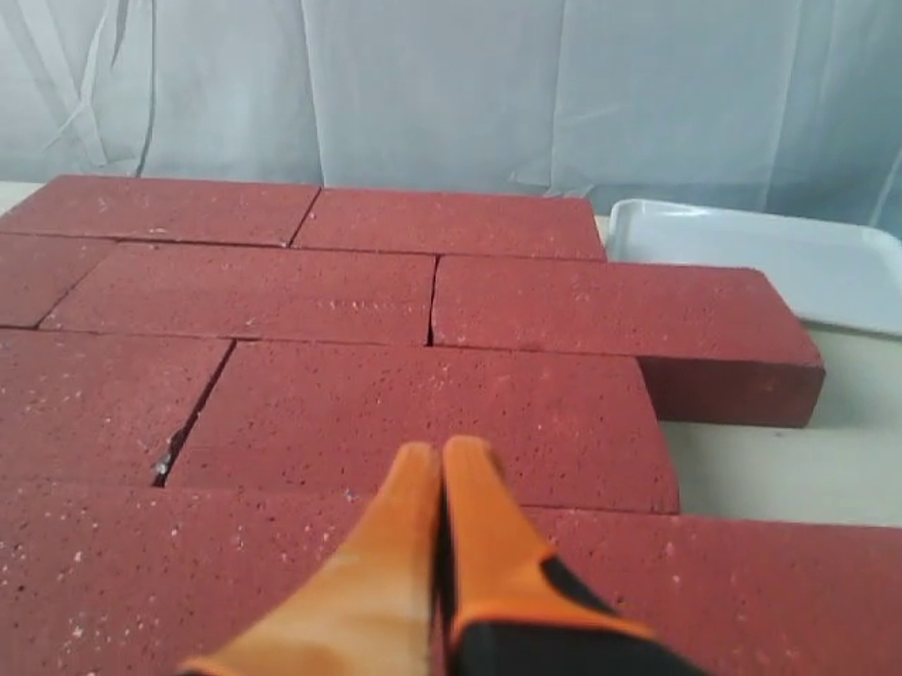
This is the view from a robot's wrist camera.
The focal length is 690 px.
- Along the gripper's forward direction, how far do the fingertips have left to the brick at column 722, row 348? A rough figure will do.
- 11 inches
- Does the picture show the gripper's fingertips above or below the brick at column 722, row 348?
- Below
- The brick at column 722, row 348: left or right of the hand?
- Right
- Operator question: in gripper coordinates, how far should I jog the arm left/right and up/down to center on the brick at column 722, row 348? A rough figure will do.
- Right: 7 inches; down: 4 inches
